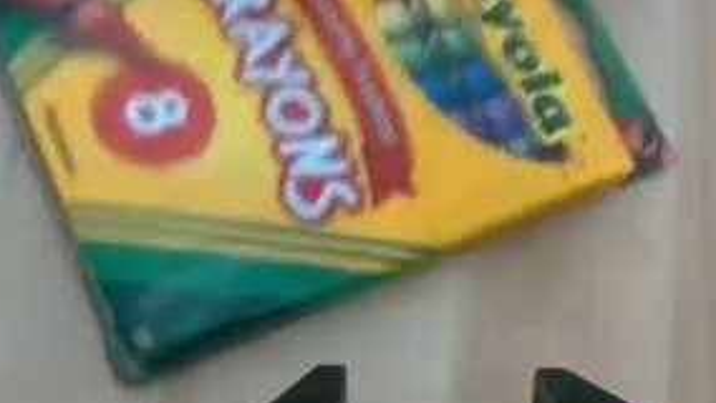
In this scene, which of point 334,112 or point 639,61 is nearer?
point 334,112

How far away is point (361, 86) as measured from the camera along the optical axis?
0.137 metres

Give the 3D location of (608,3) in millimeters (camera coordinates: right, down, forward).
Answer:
(54, -43, 179)

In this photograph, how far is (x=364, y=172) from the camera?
0.132m

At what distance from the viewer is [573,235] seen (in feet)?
0.514

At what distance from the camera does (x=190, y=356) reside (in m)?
0.123

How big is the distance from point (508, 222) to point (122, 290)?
0.211ft

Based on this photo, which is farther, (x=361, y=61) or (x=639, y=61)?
(x=639, y=61)

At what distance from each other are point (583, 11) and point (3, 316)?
0.121m

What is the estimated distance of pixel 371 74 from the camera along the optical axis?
0.455 ft

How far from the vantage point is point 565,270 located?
15.3 centimetres

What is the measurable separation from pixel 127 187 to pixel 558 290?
0.080 meters

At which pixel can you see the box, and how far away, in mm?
(313, 99), 134 mm

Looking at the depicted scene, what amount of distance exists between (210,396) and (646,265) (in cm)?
8.8

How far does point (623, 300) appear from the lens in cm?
15.5

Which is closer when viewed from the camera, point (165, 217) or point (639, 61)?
point (165, 217)

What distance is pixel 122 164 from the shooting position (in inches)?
4.79

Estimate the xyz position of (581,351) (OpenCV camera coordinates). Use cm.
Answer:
(4.1, 2.8, 14.8)
